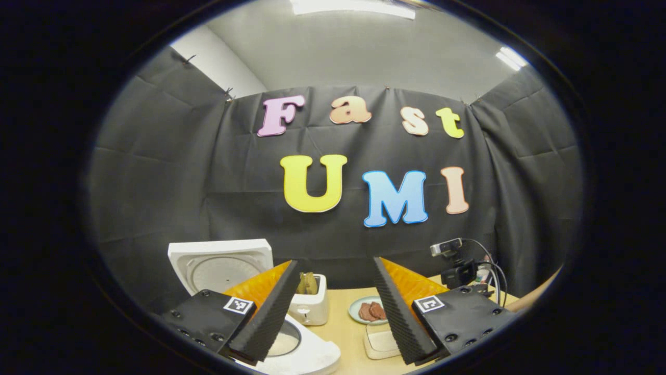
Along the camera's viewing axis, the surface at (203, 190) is 781 mm out.
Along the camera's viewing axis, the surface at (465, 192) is 777 mm out.
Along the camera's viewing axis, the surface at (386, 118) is 908 mm out.
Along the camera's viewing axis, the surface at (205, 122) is 772 mm out.
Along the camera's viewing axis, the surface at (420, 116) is 887 mm out.
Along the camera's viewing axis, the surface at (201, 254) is 224 mm out.
